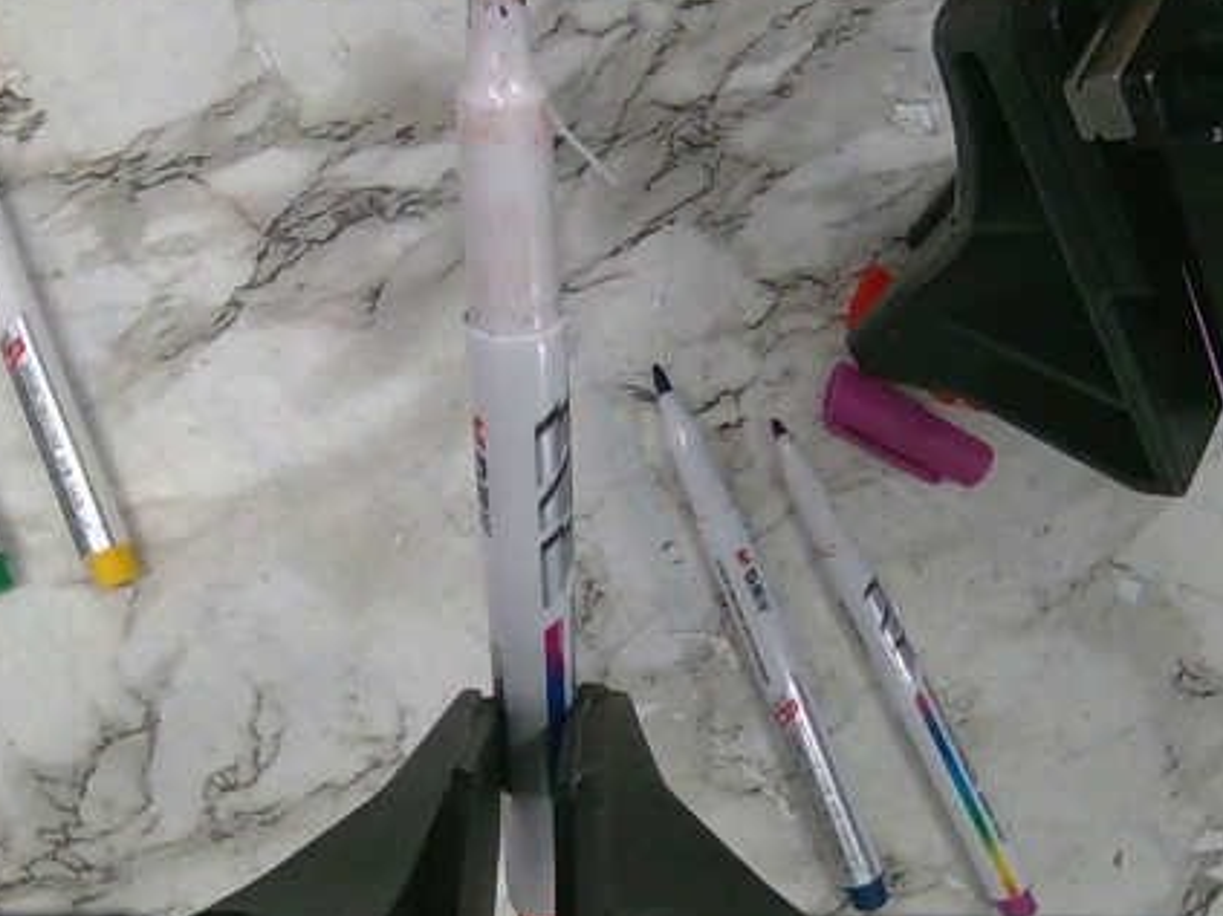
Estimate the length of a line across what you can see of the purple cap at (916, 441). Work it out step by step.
Real size: about 4.1 cm
Opposite edges: (828, 389), (982, 480)
Size in pixels = sqrt((982 - 828)^2 + (480 - 389)^2) = 179 px
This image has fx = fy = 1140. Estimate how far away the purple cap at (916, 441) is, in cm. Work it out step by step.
Depth = focal length * real size / size in pixels = 1140 * 4.1 / 179 = 26.1 cm
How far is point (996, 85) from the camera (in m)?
0.143
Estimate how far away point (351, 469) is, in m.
0.252
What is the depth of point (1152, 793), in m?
0.277
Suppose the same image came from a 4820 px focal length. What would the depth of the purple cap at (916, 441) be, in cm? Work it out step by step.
Depth = focal length * real size / size in pixels = 4820 * 4.1 / 179 = 110.4 cm
